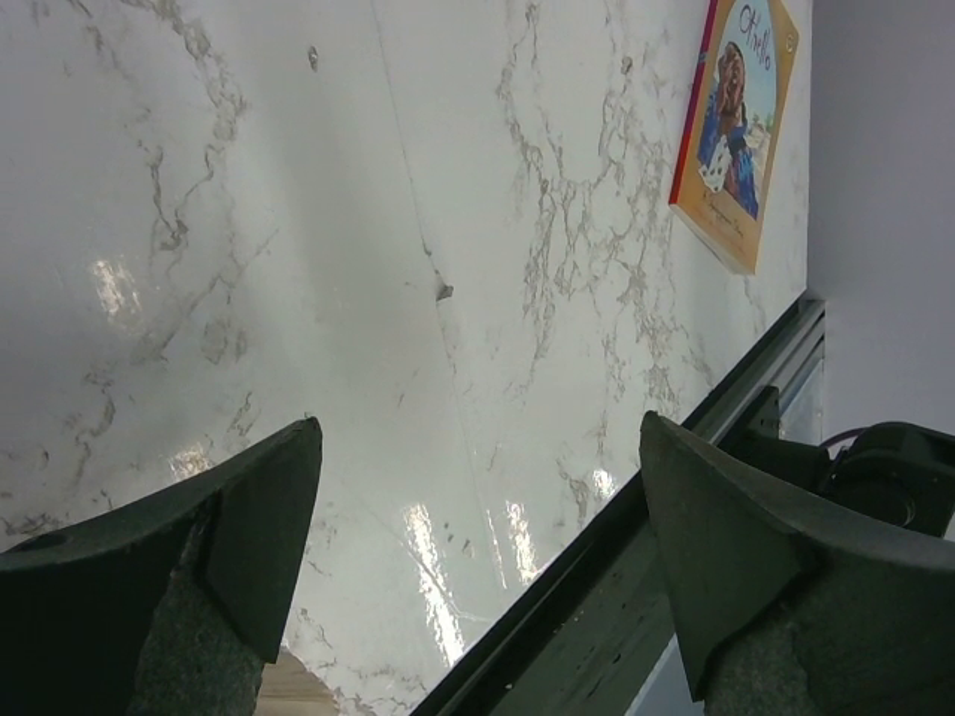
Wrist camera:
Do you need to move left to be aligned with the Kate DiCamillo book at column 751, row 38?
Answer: no
